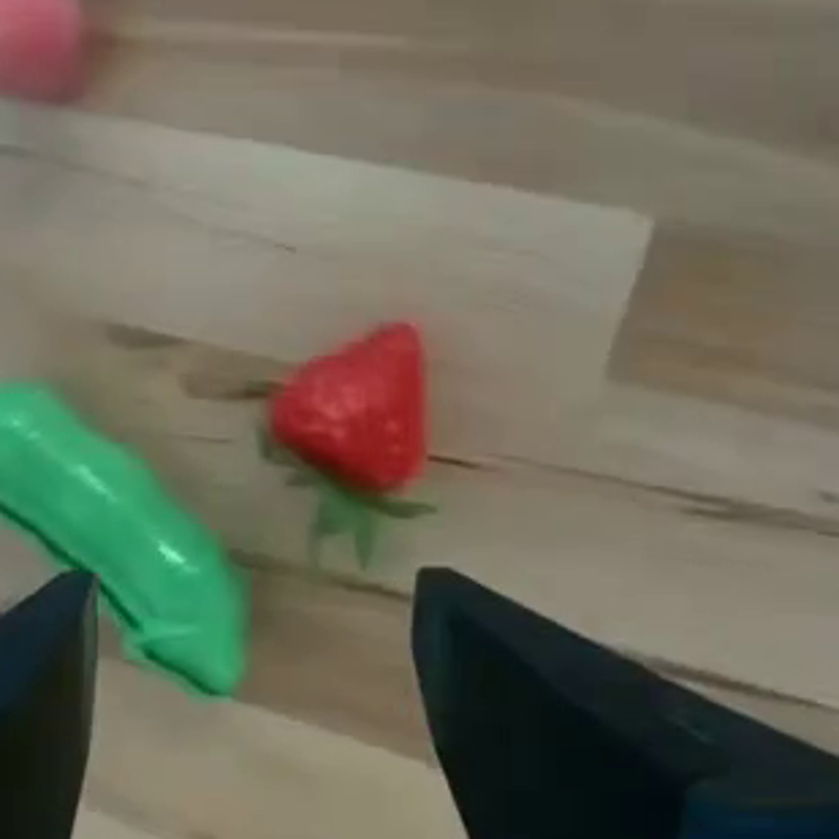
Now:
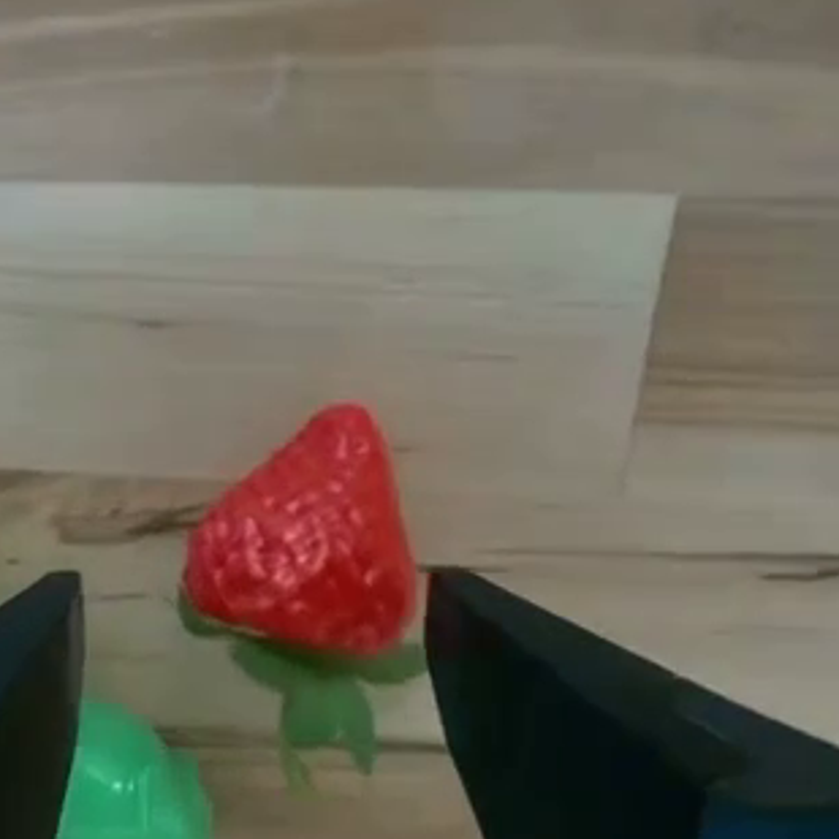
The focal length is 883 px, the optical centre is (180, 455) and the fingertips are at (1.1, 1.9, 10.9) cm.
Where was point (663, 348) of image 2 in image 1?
[640, 328]
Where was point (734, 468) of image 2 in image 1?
[675, 423]
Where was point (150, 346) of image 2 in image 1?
[281, 262]
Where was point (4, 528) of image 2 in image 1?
[146, 375]
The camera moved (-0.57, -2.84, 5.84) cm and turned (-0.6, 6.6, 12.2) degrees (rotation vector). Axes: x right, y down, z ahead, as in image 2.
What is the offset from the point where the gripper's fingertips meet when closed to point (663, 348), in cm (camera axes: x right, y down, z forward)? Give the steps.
Match in image 1: (640, 328)
Lens distortion: small
Corrected for the turn = (640, 328) rotated by (0.6, -6.6, -12.2) degrees = (483, 245)
Disparity in x = 483 - 663 = -180 px
Pixels from centre = 483 - 180 = 303 px
Depth = (focal length * move right - pixels from centre * move ahead) / disparity = (883 * (-0.57) - 303 * 5.84) / (-180) = (-503.31 - 1769.52) / (-180) = -2272.83 / (-180) = 12.6 cm
Right of the camera = (x - centre x) * depth / focal length = (663 - 180) * 12.6 / 883 = 6.9 cm
Down from the camera = (y - centre y) * depth / focal length = (348 - 455) * 12.6 / 883 = -1.5 cm
Offset = (right, down, depth) - fingertips = (6.9, -1.5, 12.6) - (1.1, 1.9, 10.9) = (5.8, -3.4, 1.7) cm
Would closing now pinch that exact spot? no
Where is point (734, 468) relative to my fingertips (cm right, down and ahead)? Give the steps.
Match in image 1: (675, 423)
Lens distortion: small
Corrected for the turn = (675, 423) rotated by (0.6, -6.6, -12.2) degrees = (532, 328)
Disparity in x = 532 - 734 = -202 px
Pixels from centre = 532 - 180 = 352 px
Depth = (focal length * move right - pixels from centre * move ahead) / disparity = (883 * (-0.57) - 352 * 5.84) / (-202) = (-503.31 - 2055.68) / (-202) = -2558.99 / (-202) = 12.7 cm
Right of the camera = (x - centre x) * depth / focal length = (734 - 180) * 12.7 / 883 = 8.0 cm
Down from the camera = (y - centre y) * depth / focal length = (468 - 455) * 12.7 / 883 = 0.2 cm
Offset = (right, down, depth) - fingertips = (8.0, 0.2, 12.7) - (1.1, 1.9, 10.9) = (6.9, -1.7, 1.8) cm
Would closing now pinch that exact spot? no
